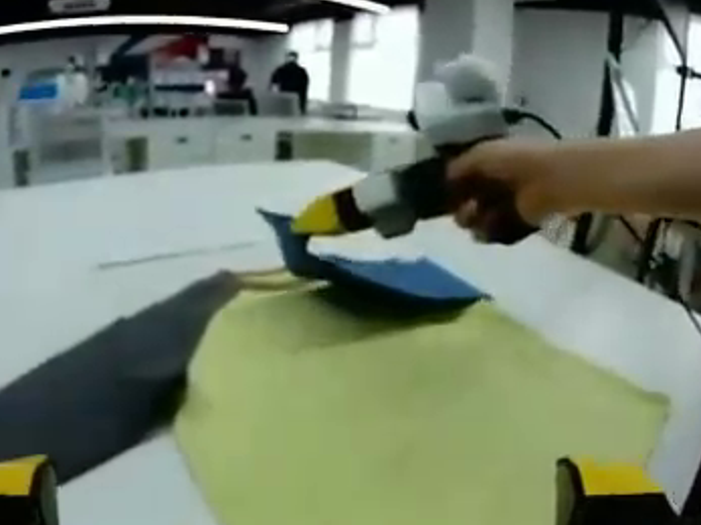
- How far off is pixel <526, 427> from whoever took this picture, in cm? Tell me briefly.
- In camera coordinates, pixel <526, 427> has a depth of 28.1cm.
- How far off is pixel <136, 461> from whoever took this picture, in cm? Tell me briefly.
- In camera coordinates, pixel <136, 461> has a depth of 21.3cm.
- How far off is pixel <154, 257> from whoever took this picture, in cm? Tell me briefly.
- In camera coordinates, pixel <154, 257> has a depth of 50.3cm.
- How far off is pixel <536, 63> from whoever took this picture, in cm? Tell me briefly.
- In camera coordinates, pixel <536, 63> has a depth of 425.0cm.
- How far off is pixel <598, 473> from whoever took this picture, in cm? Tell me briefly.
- In camera coordinates, pixel <598, 473> has a depth of 8.4cm.
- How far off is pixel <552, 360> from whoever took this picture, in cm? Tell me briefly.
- In camera coordinates, pixel <552, 360> has a depth of 36.6cm.
